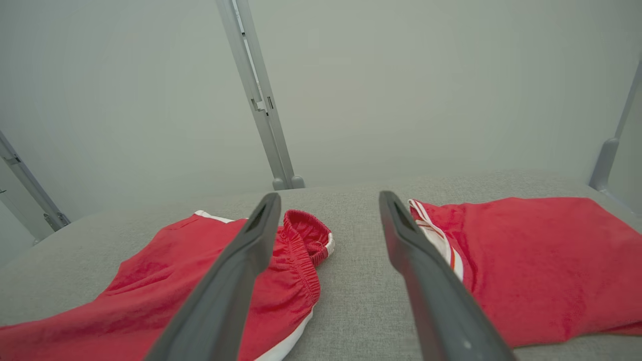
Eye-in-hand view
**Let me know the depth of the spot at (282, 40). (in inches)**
25.4 inches

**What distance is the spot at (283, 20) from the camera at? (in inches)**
24.6 inches

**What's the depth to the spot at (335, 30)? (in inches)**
24.4 inches

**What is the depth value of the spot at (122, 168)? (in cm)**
91.1 centimetres

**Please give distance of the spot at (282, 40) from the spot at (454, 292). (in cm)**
71.7 centimetres

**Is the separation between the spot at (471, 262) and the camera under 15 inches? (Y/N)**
Y

